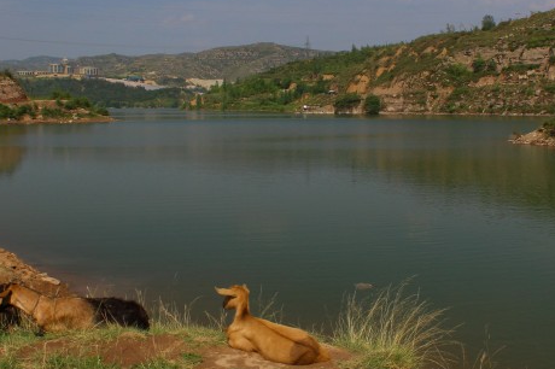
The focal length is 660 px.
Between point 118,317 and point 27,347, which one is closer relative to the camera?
point 27,347

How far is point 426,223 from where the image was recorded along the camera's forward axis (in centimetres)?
2106

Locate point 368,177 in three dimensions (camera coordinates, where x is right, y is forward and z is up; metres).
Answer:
(4.50, 32.48, 0.33)

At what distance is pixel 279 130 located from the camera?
73461mm

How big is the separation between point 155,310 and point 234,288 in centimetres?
554

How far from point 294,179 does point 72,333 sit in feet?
80.3

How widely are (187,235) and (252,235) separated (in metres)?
1.92

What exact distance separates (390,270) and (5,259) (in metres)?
8.78

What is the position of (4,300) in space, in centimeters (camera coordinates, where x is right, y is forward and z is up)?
(-344, 863, -146)

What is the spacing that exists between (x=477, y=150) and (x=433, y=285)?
110 feet

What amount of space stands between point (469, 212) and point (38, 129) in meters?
65.0

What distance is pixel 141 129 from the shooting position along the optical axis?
3159 inches

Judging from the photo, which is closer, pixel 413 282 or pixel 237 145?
pixel 413 282

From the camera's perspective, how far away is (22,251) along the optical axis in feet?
60.0

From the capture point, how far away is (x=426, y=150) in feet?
153

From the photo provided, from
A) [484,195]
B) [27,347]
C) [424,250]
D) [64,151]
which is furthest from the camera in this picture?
[64,151]

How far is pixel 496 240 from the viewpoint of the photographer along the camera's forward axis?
735 inches

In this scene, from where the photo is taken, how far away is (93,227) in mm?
21355

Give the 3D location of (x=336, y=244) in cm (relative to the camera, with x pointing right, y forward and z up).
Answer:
(163, 1835, -165)

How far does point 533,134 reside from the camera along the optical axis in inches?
2094

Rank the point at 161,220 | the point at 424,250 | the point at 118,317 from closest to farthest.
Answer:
the point at 118,317 → the point at 424,250 → the point at 161,220

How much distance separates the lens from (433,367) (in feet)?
33.1

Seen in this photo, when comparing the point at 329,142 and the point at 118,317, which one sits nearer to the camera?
the point at 118,317
